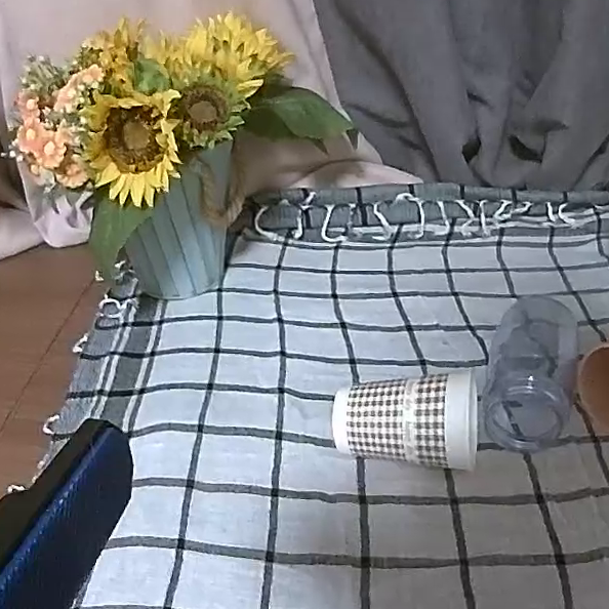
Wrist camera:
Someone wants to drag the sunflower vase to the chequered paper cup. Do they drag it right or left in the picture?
right
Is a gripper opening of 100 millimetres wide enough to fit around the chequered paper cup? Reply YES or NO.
YES
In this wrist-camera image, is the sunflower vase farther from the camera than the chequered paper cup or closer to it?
farther
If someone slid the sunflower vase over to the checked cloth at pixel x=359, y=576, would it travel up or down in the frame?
down
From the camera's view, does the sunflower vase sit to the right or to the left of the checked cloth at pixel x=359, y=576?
left
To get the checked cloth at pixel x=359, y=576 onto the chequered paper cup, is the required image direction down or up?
up
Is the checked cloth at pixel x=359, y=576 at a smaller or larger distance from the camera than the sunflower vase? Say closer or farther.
closer
